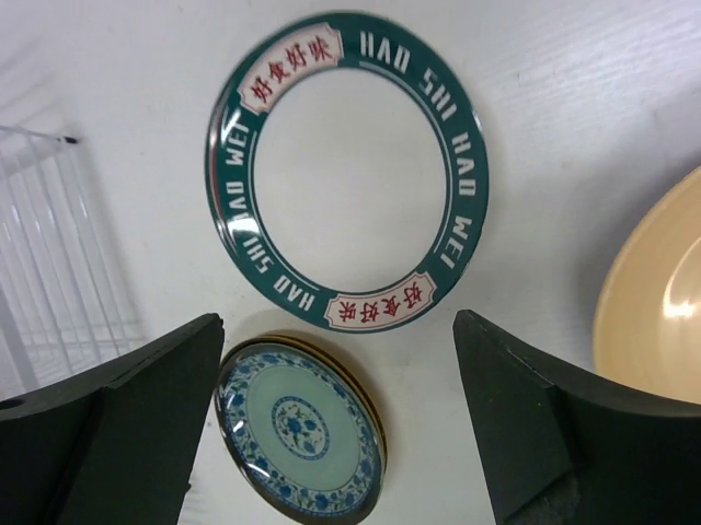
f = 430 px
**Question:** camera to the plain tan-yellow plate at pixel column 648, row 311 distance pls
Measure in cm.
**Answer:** 20.7

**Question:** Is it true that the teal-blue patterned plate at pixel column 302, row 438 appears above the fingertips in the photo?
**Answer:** no

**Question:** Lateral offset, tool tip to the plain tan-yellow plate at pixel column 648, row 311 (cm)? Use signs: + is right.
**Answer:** 14.9

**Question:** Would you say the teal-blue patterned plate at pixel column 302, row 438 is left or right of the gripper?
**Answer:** left

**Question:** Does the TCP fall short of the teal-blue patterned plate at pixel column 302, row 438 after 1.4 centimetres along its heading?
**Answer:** yes

